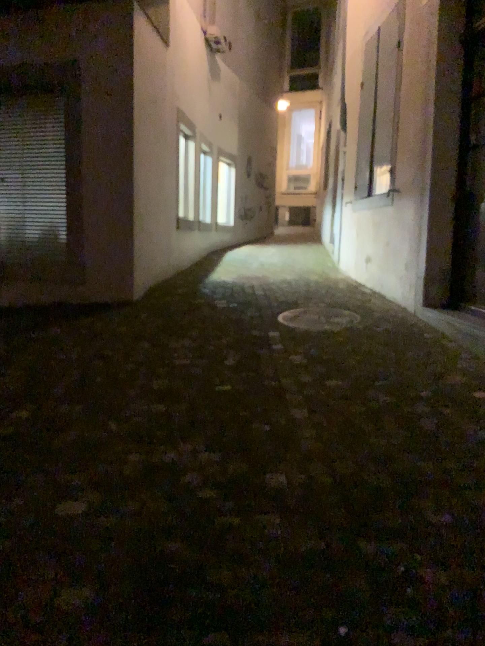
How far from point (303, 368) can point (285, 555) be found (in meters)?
1.73

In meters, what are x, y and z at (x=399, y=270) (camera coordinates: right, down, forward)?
(1.45, -0.42, 4.97)

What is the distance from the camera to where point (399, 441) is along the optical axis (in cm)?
244

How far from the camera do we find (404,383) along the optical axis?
3117 mm

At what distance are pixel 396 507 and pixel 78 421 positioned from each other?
60.8 inches

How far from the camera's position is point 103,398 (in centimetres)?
295

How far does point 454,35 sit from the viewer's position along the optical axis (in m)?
4.20

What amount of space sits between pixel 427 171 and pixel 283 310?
1668 mm

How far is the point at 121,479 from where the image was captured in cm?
213

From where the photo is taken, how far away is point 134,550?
1729mm

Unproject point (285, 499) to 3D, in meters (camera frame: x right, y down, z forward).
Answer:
(0.16, 0.68, 2.02)

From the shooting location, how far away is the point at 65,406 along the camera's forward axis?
2852 mm

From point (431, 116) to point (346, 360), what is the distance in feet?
7.53

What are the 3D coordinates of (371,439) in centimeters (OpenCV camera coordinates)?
(59, 56, 247)

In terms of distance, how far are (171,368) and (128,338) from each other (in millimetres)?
782

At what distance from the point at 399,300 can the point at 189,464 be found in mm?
3267

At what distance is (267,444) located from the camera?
96.2 inches

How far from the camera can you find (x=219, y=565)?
1668mm
